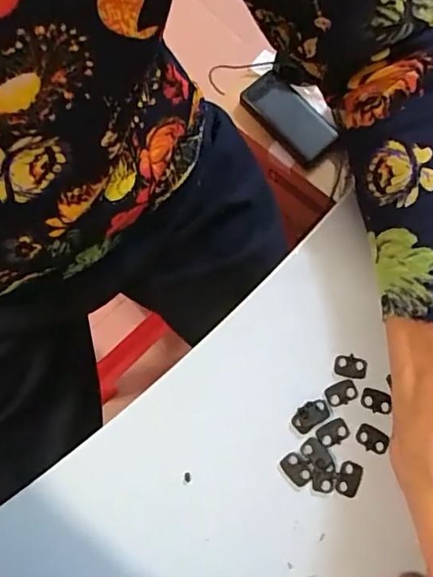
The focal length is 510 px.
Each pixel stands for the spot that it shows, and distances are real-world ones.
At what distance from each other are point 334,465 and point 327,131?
0.570 m

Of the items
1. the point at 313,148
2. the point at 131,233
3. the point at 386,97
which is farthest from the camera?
the point at 313,148

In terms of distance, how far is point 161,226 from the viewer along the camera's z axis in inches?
17.48

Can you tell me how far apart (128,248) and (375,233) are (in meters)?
0.226

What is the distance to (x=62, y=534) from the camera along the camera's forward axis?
11.66 inches

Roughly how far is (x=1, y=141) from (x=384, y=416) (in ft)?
0.888

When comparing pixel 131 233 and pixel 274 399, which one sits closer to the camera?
pixel 274 399

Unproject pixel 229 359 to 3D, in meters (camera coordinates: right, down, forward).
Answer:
(0.008, 0.043, 0.315)

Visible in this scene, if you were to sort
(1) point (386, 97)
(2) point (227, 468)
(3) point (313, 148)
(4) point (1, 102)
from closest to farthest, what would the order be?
(4) point (1, 102), (1) point (386, 97), (2) point (227, 468), (3) point (313, 148)

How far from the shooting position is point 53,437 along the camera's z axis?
19.37 inches

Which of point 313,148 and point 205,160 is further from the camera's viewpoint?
point 313,148

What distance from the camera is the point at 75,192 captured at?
1.105ft

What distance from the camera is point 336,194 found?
2.535ft

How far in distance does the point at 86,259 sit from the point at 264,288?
18.2cm

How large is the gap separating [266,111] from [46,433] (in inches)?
21.57

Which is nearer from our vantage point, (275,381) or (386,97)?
(386,97)

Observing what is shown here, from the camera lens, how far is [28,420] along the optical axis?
0.482 metres

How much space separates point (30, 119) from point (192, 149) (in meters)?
0.196

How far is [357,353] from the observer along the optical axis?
31.3 centimetres

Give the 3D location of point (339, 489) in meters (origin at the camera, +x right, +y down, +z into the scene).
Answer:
(0.071, 0.114, 0.301)

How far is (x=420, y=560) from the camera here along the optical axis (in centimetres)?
29.1

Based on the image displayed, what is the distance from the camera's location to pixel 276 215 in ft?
1.534

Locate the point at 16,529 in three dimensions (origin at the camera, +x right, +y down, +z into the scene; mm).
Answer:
(-111, 132, 292)
